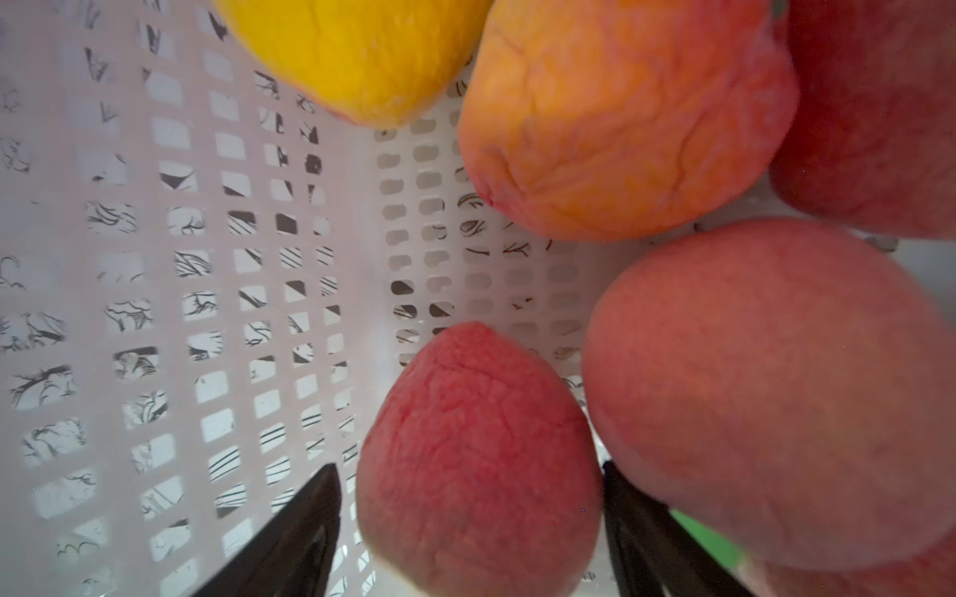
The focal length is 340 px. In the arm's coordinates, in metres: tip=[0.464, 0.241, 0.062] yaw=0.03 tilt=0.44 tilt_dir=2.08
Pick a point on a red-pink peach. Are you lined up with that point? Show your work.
Red-pink peach: at (476, 454)
Going straight down, the gripper lands at: (471, 484)
Offset right in the image ≈ 0.006 m
Offset up in the image ≈ 0.018 m
Image right, in the arm's axes = (cos(yaw), sin(yaw)) = (cos(0.03), sin(0.03)) = (1.000, 0.030)
Image up, in the arm's axes = (-sin(yaw), cos(yaw)) = (-0.030, 1.000)
Move = offset right × image right + offset up × image up = 0.006 × (1.000, 0.030) + 0.018 × (-0.030, 1.000) = (0.005, 0.018) m
Target = tip + move = (0.464, 0.241) + (0.005, 0.018) = (0.469, 0.259) m
Length of the move = √(0.005² + 0.018²) = 0.019 m
Lined up (within 0.02 m)? 0.019 < 0.02, so yes
